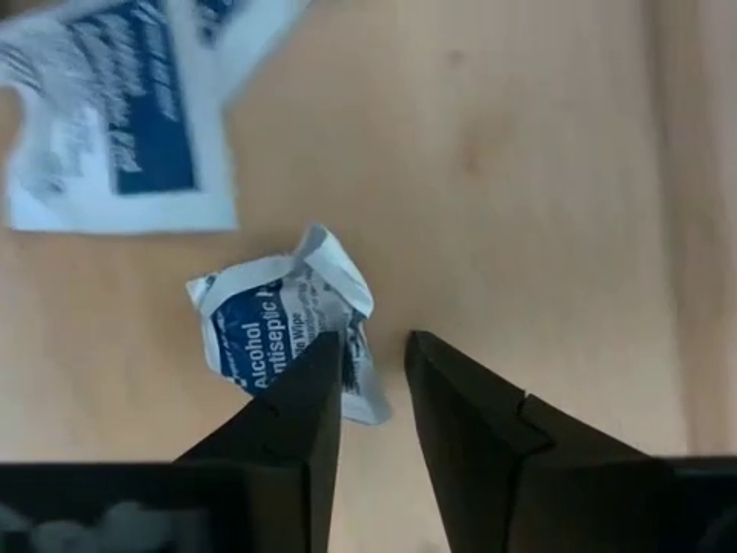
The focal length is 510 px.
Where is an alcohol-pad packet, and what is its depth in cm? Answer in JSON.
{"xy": [283, 298], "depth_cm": 10.3}
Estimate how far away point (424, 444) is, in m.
0.11
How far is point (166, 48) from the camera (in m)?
0.09
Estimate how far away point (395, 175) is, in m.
0.10
